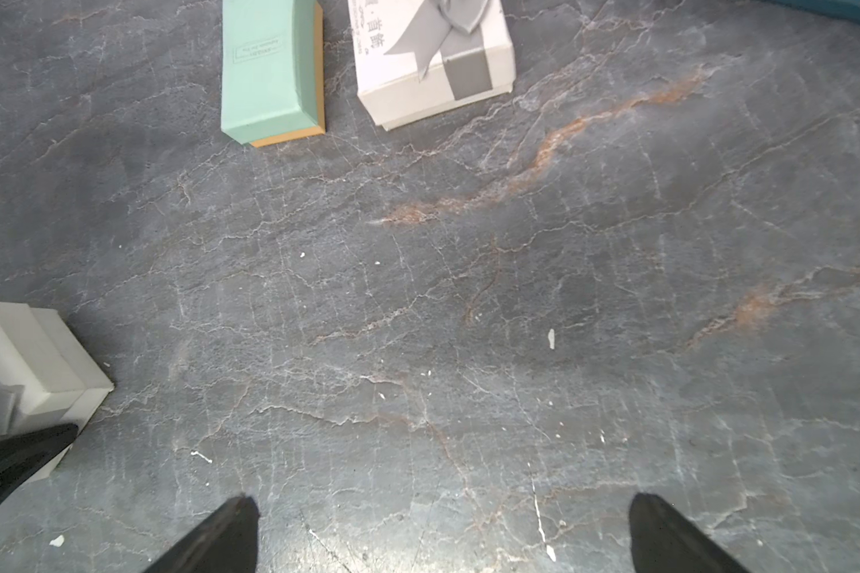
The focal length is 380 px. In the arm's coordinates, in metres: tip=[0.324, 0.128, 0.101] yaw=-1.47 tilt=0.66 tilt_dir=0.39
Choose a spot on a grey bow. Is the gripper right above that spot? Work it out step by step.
Grey bow: pixel (454, 7)
Where the gripper would land: (491, 443)
Gap right in the image ≈ -0.008 m
Gap up in the image ≈ 0.181 m
Image right, in the arm's axes = (cos(yaw), sin(yaw)) = (cos(-1.47), sin(-1.47)) = (0.101, -0.995)
Image up, in the arm's axes = (-sin(yaw), cos(yaw)) = (0.995, 0.101)
Move = gap right × image right + gap up × image up = -0.008 × (0.101, -0.995) + 0.181 × (0.995, 0.101) = (0.179, 0.026) m
New position = tip + move = (0.324, 0.128) + (0.179, 0.026) = (0.503, 0.154) m
Distance to move = √(0.179² + 0.026²) = 0.181 m
Lined up (within 0.02 m)? 0.181 ≥ 0.02, so no
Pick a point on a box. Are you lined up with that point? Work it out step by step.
Box: pixel (271, 95)
Where the gripper would land: (491, 443)
Gap right in the image ≈ -0.109 m
Gap up in the image ≈ 0.165 m
Image right, in the arm's axes = (cos(yaw), sin(yaw)) = (cos(-1.47), sin(-1.47)) = (0.101, -0.995)
Image up, in the arm's axes = (-sin(yaw), cos(yaw)) = (0.995, 0.101)
Move = gap right × image right + gap up × image up = -0.109 × (0.101, -0.995) + 0.165 × (0.995, 0.101) = (0.153, 0.125) m
New position = tip + move = (0.324, 0.128) + (0.153, 0.125) = (0.477, 0.253) m
Distance to move = √(0.153² + 0.125²) = 0.198 m
Lined up (within 0.02 m)? 0.198 ≥ 0.02, so no
